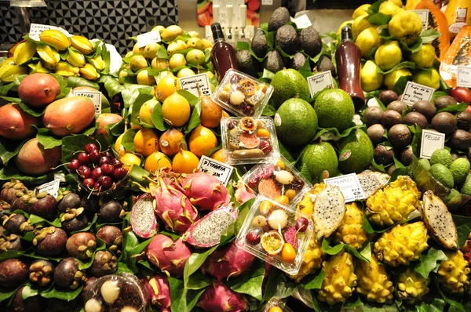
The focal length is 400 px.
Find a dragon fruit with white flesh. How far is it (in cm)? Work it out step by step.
Pixel: (211, 226)
Edge pixels: (188, 243), (235, 208)
Span in pixels = √((235 - 188)² + (243 - 208)²) = 59 px
Physical span ≈ 11.6 cm
Depth = focal length × physical span / span in pixels = 400 × 11.6 / 59 = 78.6 cm
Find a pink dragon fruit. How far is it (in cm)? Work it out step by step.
Pixel: (173, 207)
Edge pixels: (158, 178), (188, 228)
Span in pixels = √((188 - 158)² + (228 - 178)²) = 58 px
Physical span ≈ 11.7 cm
Depth = focal length × physical span / span in pixels = 400 × 11.7 / 58 = 80.7 cm
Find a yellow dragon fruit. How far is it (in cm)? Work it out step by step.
Pixel: (393, 202)
Edge pixels: (369, 220), (416, 186)
Span in pixels = √((416 - 369)² + (220 - 186)²) = 58 px
Physical span ≈ 12.0 cm
Depth = focal length × physical span / span in pixels = 400 × 12.0 / 58 = 82.8 cm
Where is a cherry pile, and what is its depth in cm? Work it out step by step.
Pixel: (97, 168)
Edge pixels: (72, 159), (123, 178)
Span in pixels = √((123 - 72)² + (178 - 159)²) = 54 px
Physical span ≈ 11.6 cm
Depth = focal length × physical span / span in pixels = 400 × 11.6 / 54 = 85.9 cm
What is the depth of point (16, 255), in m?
0.782
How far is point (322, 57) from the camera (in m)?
1.237
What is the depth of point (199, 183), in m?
0.826
